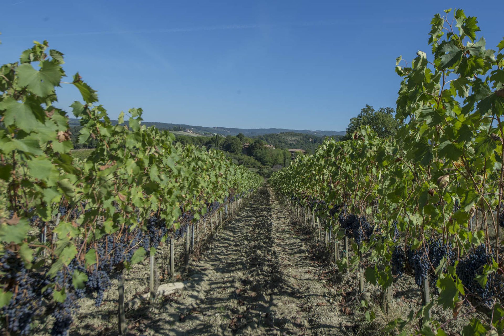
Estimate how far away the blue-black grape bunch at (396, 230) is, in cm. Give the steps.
Endpoints: (394, 220), (395, 241)
Actual size ≈ 27.4 cm
Size in the image = √((395 − 394)² + (241 − 220)²) = 21 px
Focal length ≈ 290 px
Depth = focal length × actual size ÷ size in the image = 290 × 27.4 ÷ 21 = 378.4 cm
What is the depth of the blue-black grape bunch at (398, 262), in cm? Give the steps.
Endpoints: (398, 245), (398, 275)
Actual size ≈ 31.4 cm
Size in the image = 275 − 245 = 30 px
Depth = focal length × actual size ÷ size in the image = 290 × 31.4 ÷ 30 = 303.5 cm
